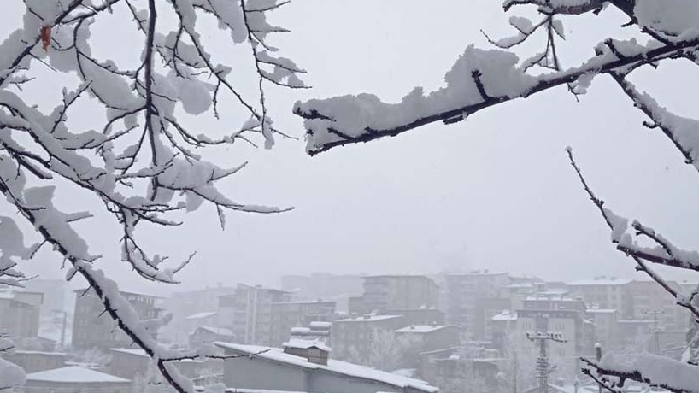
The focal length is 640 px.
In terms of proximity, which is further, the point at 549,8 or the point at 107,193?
the point at 107,193

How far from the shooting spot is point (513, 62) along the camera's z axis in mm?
1111

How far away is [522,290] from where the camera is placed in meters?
66.7

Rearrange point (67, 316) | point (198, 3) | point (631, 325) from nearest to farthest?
point (198, 3) < point (631, 325) < point (67, 316)

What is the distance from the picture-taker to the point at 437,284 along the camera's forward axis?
64.4m

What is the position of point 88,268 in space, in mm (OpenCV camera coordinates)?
(-925, 258, 2336)

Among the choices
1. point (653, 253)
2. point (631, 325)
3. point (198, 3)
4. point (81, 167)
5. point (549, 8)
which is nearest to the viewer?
point (653, 253)

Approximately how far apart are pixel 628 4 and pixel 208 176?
1820mm

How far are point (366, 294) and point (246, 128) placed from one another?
56.3 m

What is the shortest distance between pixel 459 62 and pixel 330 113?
9.8 inches

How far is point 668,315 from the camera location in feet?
186

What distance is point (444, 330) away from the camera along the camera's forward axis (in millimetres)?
45694

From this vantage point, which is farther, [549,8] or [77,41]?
[77,41]

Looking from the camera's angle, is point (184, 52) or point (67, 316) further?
point (67, 316)

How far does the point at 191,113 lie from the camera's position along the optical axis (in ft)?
9.34

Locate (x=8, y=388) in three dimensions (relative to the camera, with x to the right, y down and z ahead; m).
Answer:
(-1.42, 0.80, 2.76)

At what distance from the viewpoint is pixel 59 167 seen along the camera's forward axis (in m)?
2.21

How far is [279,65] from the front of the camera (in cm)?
262

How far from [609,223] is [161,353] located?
160 cm

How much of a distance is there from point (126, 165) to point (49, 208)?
353mm

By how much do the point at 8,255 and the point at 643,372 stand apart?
2297 millimetres

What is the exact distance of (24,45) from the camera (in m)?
2.30

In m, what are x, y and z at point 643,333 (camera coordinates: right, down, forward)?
(23.76, 11.07, 50.24)
